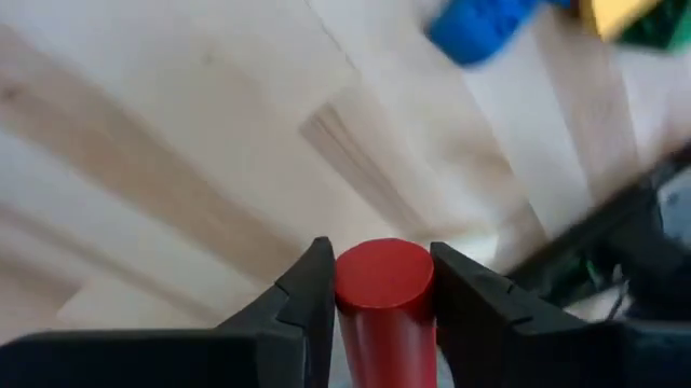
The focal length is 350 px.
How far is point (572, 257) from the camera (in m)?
0.28
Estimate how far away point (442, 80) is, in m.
0.19
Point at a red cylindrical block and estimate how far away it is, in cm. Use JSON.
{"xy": [384, 268], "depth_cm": 9.7}
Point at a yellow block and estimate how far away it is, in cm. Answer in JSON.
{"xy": [608, 25], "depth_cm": 17.9}
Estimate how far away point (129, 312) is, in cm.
22.4
